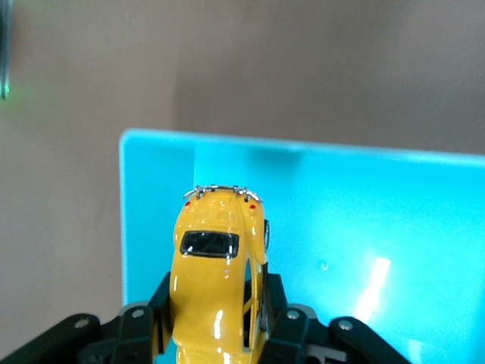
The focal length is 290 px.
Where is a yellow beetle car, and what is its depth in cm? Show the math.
Pixel: (221, 235)
Endpoints: (171, 274), (265, 275)
Apparent size = sqrt((265 - 171)**2 + (275 - 274)**2) = 94 px
Real size ~ 4.4 cm
Depth = focal length * real size / apparent size = 290 * 4.4 / 94 = 13.6 cm
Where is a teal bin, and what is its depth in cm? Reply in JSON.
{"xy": [377, 240], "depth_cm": 26.9}
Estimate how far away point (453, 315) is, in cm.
25.6
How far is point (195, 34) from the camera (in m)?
0.305
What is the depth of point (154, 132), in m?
0.341
